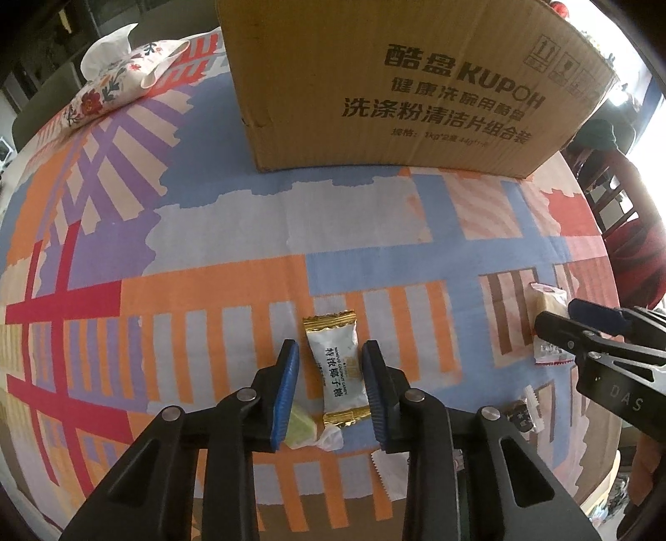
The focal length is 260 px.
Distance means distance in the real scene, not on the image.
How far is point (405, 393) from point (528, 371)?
0.120m

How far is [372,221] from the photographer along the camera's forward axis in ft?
0.489

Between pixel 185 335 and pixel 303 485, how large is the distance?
0.346 ft

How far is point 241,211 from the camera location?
0.482 ft

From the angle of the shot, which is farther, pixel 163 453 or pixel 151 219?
pixel 151 219

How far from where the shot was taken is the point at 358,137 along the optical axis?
0.429 ft

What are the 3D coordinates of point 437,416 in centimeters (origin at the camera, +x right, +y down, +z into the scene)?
(3.3, 4.1, 6.6)

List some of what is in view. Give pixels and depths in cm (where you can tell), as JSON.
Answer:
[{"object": "white wrapper", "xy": [391, 470], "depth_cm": 10.5}, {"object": "dark wrapped candy", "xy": [520, 416], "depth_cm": 10.3}, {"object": "floral tissue pouch", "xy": [120, 79]}, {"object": "patterned tablecloth", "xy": [208, 249], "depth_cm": 13.9}, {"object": "large cardboard box", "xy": [398, 83], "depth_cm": 9.1}, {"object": "green candy", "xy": [301, 428], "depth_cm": 10.8}]

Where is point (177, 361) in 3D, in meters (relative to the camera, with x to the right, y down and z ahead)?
(-0.085, 0.044, 0.120)

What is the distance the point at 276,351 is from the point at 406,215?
0.111m

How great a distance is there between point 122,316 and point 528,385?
266mm

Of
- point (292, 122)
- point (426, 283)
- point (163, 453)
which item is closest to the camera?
point (163, 453)

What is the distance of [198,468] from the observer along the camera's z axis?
0.339 feet

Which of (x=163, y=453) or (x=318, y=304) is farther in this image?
(x=318, y=304)

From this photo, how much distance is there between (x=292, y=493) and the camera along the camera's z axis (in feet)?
0.341

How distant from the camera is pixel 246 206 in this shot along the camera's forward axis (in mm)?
148

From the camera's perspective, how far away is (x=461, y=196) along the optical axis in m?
0.159

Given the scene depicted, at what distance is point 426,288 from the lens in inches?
5.48
